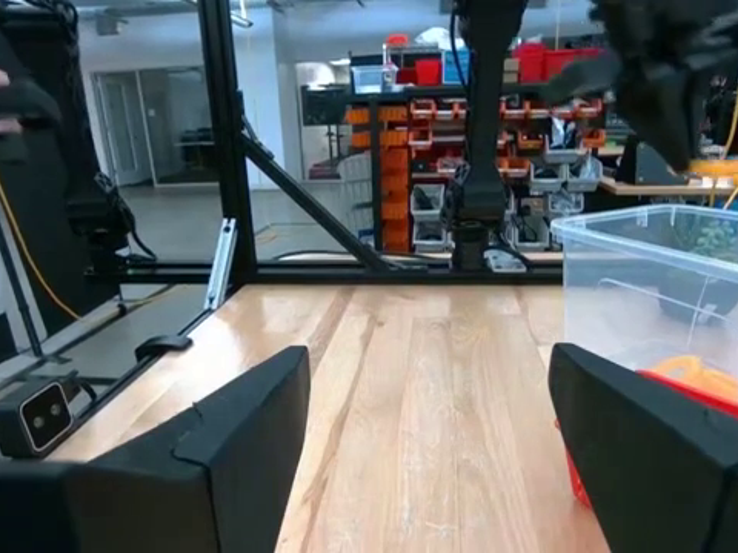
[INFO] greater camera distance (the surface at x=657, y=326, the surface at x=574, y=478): the surface at x=657, y=326
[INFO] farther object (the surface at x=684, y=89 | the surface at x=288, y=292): the surface at x=288, y=292
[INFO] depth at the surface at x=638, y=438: 74 millimetres
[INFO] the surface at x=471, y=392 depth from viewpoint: 468 millimetres
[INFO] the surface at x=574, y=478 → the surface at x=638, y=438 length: 297 millimetres
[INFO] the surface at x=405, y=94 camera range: 2497 millimetres
